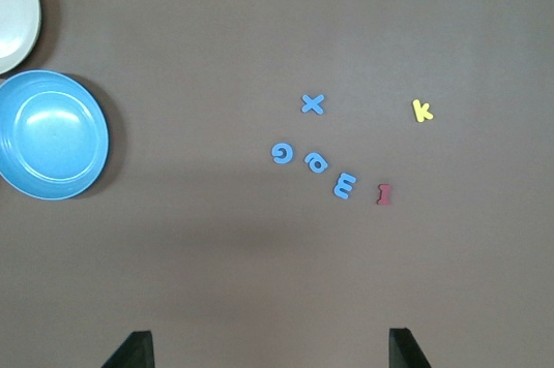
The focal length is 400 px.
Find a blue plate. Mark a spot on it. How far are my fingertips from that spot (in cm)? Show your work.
Where the fingertips would meet: pixel (271, 335), depth ~ 16.4 cm
Blue plate: pixel (44, 123), depth ~ 62.4 cm
Ahead = object depth - fingertip depth = 62.4 - 16.4 = 46.0 cm
Right of the fingertips ~ -38.8 cm
Down from the fingertips ~ -16.4 cm
Total distance = sqrt(ahead**2 + right**2 + down**2) = sqrt(46.0**2 + (-38.8)**2 + (-16.4)**2) = 62.4 cm
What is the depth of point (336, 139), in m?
0.60
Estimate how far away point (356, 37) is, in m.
0.58
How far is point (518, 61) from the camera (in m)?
0.57
